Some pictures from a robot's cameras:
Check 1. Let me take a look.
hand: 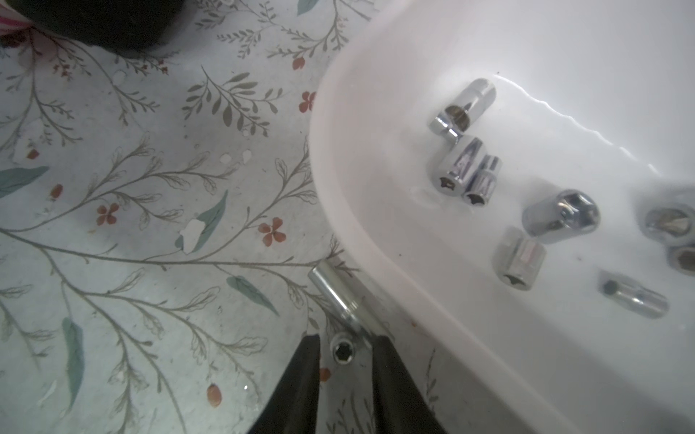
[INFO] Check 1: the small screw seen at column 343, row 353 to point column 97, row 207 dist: 150 millimeters
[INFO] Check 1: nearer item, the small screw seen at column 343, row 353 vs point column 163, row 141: The small screw seen at column 343, row 353
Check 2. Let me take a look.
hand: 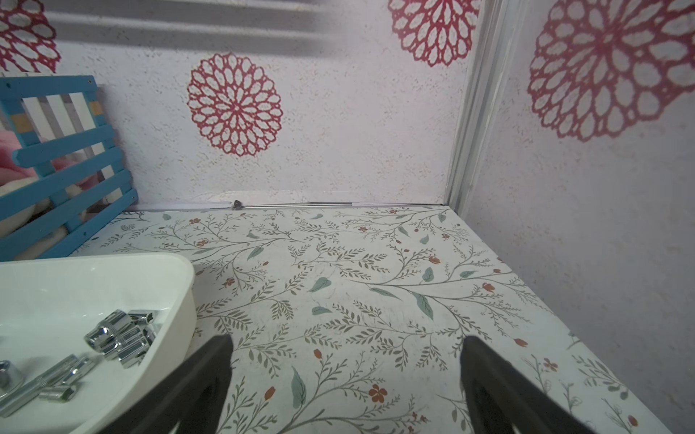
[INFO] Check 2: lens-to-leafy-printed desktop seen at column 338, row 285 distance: 315 millimeters
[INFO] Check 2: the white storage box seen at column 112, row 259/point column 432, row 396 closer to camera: Point column 432, row 396
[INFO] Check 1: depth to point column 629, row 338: 112 millimeters
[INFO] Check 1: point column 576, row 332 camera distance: 113 millimeters
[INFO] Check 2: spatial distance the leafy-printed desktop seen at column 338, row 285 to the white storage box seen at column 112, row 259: 245 millimeters
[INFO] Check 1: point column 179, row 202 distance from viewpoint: 134 millimeters
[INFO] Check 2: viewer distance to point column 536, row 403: 62 millimeters
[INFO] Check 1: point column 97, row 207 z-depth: 132 millimeters
